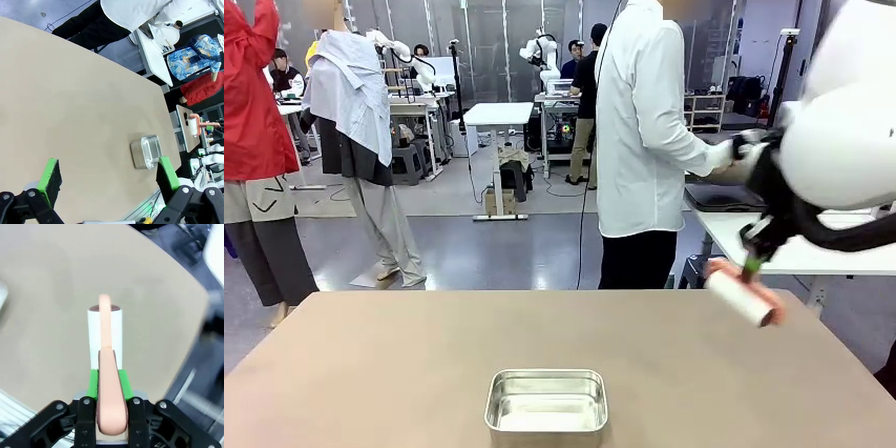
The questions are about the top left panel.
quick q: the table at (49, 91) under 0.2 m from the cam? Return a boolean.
false
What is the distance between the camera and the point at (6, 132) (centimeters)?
approximately 30 cm
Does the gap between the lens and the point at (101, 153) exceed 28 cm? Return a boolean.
true
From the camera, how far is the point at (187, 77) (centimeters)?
approximately 200 cm
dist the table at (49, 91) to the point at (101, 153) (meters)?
approximately 0.24 m
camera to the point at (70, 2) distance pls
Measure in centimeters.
approximately 212 cm
